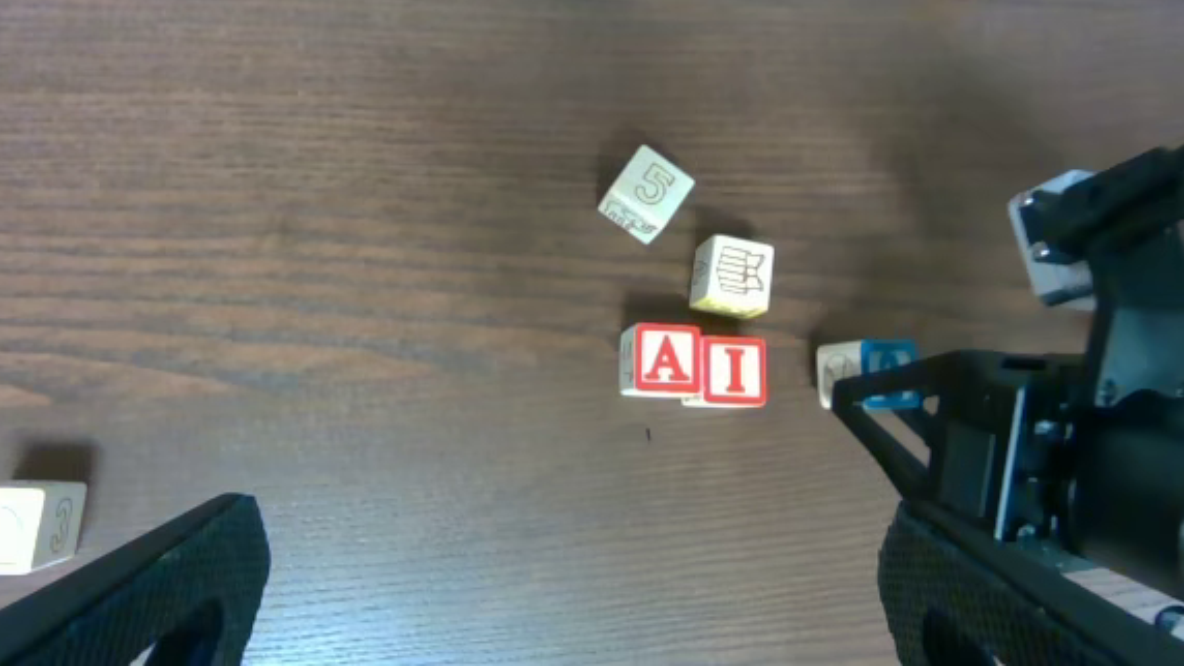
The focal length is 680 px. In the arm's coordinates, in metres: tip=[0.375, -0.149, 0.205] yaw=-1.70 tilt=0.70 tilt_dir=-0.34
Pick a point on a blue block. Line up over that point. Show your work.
Blue block: at (886, 348)
Spot straight below the gripper: (482, 474)
Error right in the picture ≈ 0.176 m
Error up in the picture ≈ 0.056 m
Picture right, in the arm's axes = (cos(yaw), sin(yaw)) = (cos(-1.70), sin(-1.70)) = (-0.129, -0.992)
Picture up, in the arm's axes = (-sin(yaw), cos(yaw)) = (0.992, -0.129)
Move = error right × picture right + error up × picture up = 0.176 × (-0.129, -0.992) + 0.056 × (0.992, -0.129) = (0.033, -0.182) m
Target = tip + move = (0.375, -0.149) + (0.033, -0.182) = (0.408, -0.331) m
Distance to move = √(0.033² + (-0.182)²) = 0.185 m
Lined up already (within 0.02 m)? 0.185 ≥ 0.02, so no
